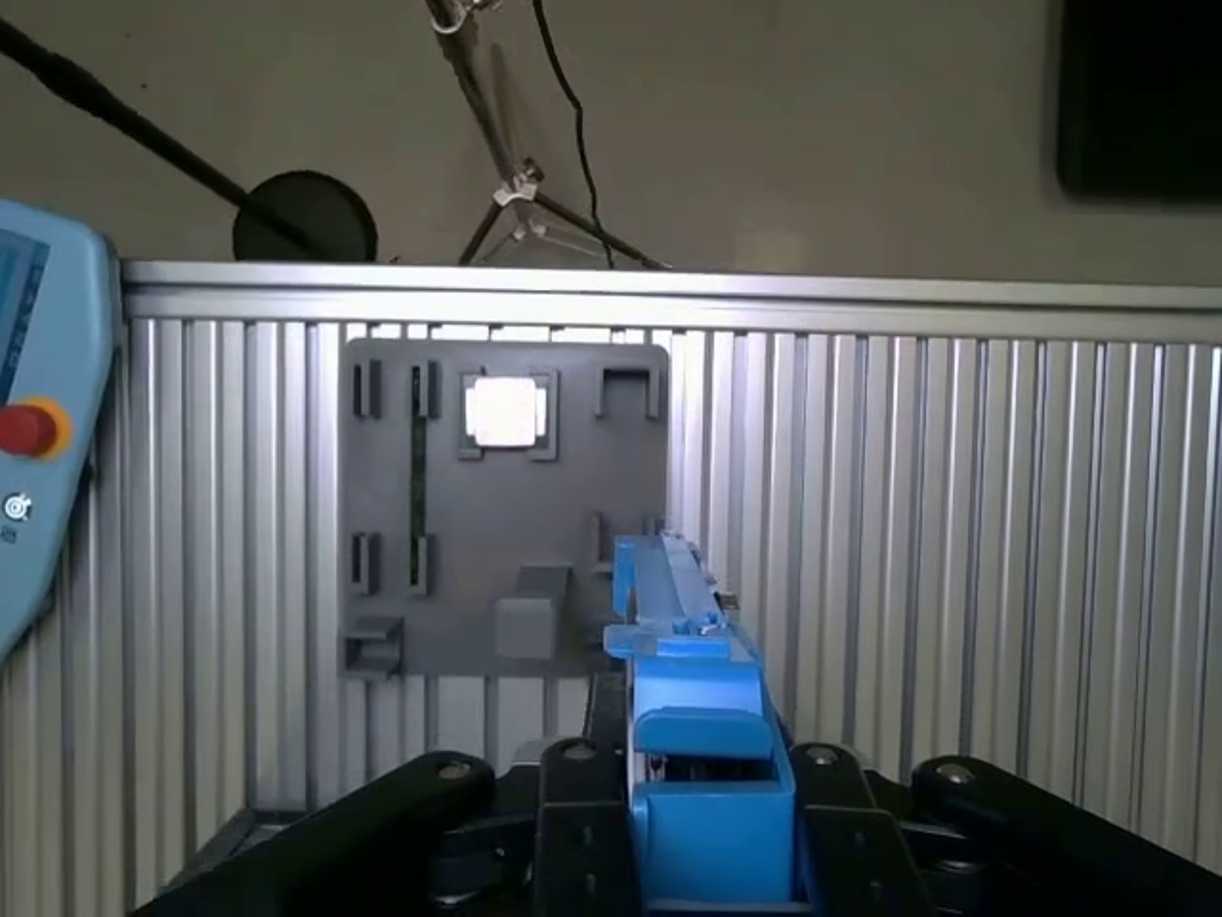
The true width of the grey holder is 21 cm.
The camera sees the grey holder at a depth of 48 cm.
